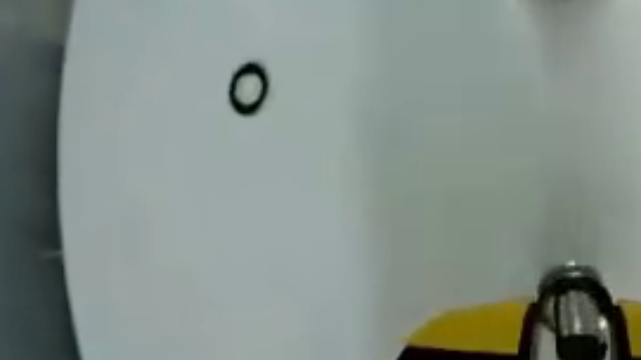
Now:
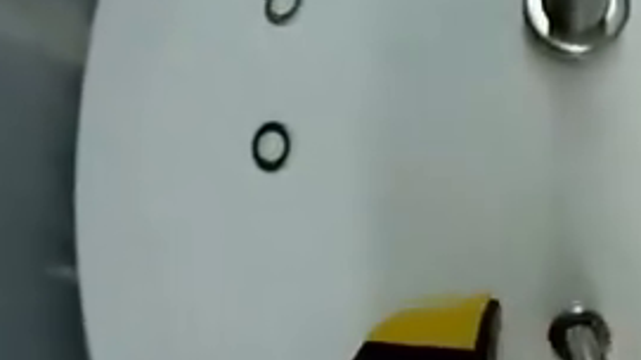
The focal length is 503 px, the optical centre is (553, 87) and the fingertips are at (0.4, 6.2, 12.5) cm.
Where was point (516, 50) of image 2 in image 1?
out of view
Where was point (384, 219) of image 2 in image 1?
[365, 163]
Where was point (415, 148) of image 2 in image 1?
[397, 83]
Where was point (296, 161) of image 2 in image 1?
[275, 103]
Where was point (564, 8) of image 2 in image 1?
out of view
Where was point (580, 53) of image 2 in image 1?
out of view
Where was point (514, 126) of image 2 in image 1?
[503, 55]
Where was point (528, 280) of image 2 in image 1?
[522, 226]
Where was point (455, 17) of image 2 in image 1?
out of view
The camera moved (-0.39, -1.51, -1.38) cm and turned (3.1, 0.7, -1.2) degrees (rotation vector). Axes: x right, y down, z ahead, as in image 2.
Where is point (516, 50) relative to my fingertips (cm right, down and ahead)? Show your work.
Same point in image 1: out of view, so can't triangulate
Depth by eye ≈ 18.2 cm
Right of the camera = (x - centre x) × depth / focal length = (516 - 553) × 18.2 / 503 = -1.3 cm
Down from the camera = (y - centre y) × depth / focal length = (50 - 87) × 18.2 / 503 = -1.3 cm
From the fingertips = (right, down, depth) - fingertips = (-1.3, -1.3, 18.2) - (0.4, 6.2, 12.5) = (-1.7, -7.5, 5.7) cm
Between the fingers? no
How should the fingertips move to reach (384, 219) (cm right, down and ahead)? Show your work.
Same point in image 1: (365, 163)
Lens distortion: too large to triangulate
Depth by eye ≈ 16.5 cm
Right of the camera ≈ -5.9 cm
Down from the camera ≈ 4.6 cm
From the fingertips = (right, down, depth) - fingertips = (-5.9, 4.6, 16.5) - (0.4, 6.2, 12.5) = (-6.3, -1.6, 4.0) cm
Between the fingers? no
